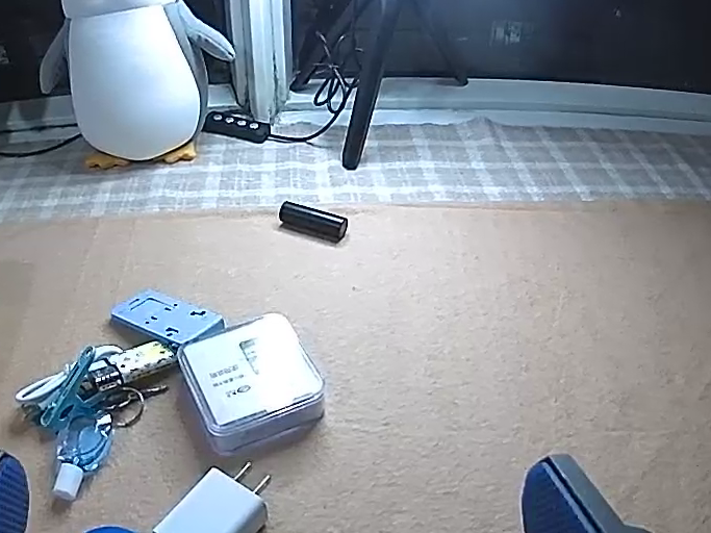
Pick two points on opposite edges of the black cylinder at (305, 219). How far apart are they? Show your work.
True span ≈ 5.6 cm
Endpoints: (278, 212), (346, 232)
Apparent span = √((346 - 278)² + (232 - 212)²) = 71 px
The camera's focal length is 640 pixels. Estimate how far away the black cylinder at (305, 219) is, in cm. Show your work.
Distance = focal length · true span / apparent span = 640 · 5.6 / 71 = 50.5 cm
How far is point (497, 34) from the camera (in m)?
0.620
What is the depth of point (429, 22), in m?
0.612
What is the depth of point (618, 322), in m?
0.403
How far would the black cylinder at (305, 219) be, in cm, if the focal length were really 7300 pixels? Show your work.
Distance = focal length · true span / apparent span = 7300 · 5.6 / 71 = 575.8 cm
